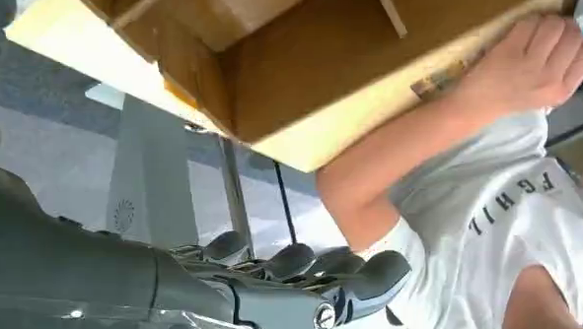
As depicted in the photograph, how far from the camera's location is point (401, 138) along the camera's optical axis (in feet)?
1.781

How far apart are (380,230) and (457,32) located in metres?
0.497

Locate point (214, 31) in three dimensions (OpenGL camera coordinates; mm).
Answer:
(-42, 73, -231)

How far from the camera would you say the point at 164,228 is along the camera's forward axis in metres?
1.268

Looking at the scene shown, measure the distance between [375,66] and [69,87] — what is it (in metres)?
1.556

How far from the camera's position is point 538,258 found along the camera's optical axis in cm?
69.3

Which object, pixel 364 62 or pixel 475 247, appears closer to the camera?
pixel 364 62

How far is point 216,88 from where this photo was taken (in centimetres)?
23.2

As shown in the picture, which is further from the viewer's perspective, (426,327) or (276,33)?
(426,327)

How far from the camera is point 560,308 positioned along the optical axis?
641mm

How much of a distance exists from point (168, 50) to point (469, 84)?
0.366m

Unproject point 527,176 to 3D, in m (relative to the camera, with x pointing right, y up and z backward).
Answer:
(0.417, -0.022, -0.761)

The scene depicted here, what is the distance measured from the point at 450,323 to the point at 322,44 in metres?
0.629

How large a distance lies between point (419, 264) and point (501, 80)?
0.349 metres

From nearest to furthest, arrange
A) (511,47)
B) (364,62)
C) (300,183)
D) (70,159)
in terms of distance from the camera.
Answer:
(364,62) → (511,47) → (70,159) → (300,183)

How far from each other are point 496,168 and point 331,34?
659mm

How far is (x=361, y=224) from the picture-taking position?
644 mm

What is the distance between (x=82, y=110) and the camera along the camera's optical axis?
1.641 m

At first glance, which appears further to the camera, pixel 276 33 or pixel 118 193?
pixel 118 193

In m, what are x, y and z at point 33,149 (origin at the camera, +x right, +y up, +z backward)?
(-1.115, 0.066, -1.805)

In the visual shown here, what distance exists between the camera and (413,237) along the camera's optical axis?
27.20 inches

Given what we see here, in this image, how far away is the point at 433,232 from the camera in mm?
741

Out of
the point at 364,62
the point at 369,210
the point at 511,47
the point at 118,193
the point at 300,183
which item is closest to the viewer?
the point at 364,62
